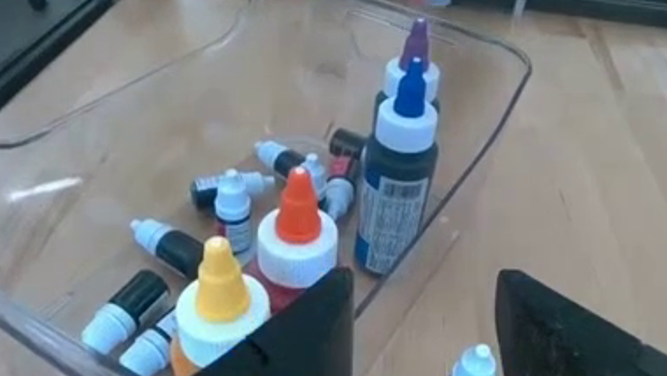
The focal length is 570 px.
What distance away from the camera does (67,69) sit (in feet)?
1.505

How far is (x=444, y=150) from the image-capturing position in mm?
403

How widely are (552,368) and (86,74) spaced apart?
0.449 meters

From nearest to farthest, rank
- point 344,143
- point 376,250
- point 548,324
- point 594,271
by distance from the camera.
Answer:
point 548,324
point 376,250
point 594,271
point 344,143

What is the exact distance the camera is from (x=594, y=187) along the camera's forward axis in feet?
1.246

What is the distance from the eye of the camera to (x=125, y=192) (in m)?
0.349

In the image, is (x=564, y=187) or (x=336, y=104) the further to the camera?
(x=336, y=104)

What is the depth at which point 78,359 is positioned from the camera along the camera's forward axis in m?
0.153

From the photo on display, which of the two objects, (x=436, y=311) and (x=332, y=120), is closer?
(x=436, y=311)

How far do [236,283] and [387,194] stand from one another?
127mm

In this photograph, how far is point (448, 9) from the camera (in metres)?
0.609

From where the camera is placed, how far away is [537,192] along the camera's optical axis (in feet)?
1.217

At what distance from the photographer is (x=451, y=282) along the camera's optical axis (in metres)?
0.305

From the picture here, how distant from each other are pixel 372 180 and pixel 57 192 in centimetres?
19.5

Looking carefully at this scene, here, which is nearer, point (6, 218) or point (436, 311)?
point (436, 311)

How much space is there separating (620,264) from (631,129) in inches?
6.50

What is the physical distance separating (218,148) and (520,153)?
0.696 ft

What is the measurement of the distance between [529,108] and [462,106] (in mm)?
62

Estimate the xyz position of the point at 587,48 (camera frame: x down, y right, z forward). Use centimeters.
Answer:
(-13.9, 25.3, 55.5)

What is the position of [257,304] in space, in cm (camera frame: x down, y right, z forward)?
(3.3, -2.2, 16.4)

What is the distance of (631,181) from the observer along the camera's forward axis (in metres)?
0.386

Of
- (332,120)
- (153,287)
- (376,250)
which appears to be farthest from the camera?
(332,120)

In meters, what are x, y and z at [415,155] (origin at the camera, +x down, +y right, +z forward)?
(-0.015, 0.038, 0.259)
